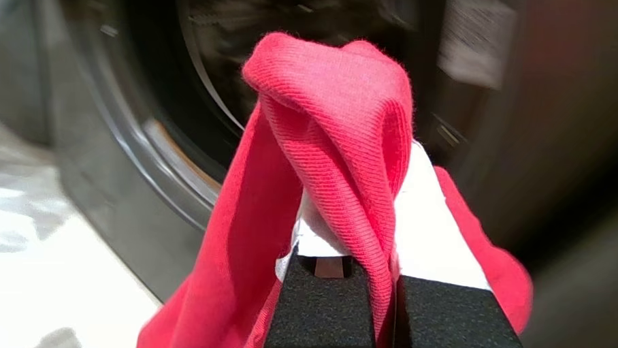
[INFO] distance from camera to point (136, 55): 59.2 cm
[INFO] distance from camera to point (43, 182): 91.7 cm
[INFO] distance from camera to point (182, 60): 62.5 cm
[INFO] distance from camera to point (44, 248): 83.1 cm
